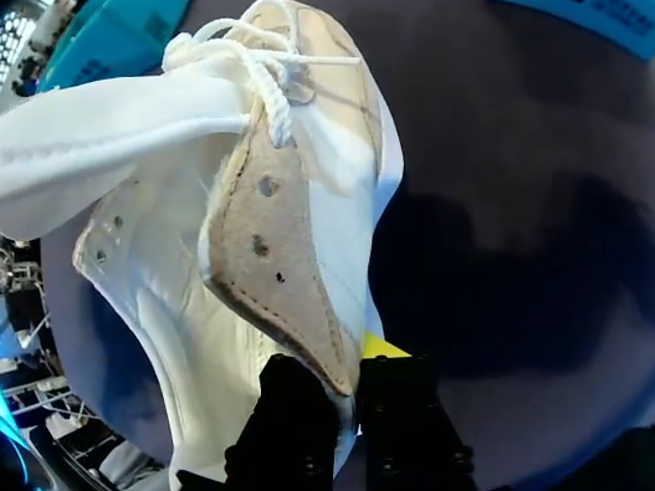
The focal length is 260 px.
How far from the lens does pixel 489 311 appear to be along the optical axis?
16.7cm

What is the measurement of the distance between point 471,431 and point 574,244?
191 millimetres

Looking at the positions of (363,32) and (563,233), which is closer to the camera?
(563,233)

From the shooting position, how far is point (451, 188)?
0.172m

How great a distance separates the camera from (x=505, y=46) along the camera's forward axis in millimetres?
151

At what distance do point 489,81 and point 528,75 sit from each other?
5.1cm

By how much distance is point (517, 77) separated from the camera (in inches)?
5.96

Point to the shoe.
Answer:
(247, 239)

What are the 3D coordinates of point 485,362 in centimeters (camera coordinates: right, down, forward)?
(12.4, 9.6, 16.7)

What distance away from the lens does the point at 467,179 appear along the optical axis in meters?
0.169

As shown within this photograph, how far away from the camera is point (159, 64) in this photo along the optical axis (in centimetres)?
24.1

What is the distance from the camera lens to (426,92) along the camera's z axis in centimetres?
17.3

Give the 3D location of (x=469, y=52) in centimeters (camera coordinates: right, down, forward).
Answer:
(12.3, -17.3, 16.1)

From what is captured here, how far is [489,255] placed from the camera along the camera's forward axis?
0.167 metres

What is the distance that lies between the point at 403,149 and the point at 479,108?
0.077 m

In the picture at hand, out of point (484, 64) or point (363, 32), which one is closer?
point (484, 64)

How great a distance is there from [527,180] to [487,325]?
0.388 ft
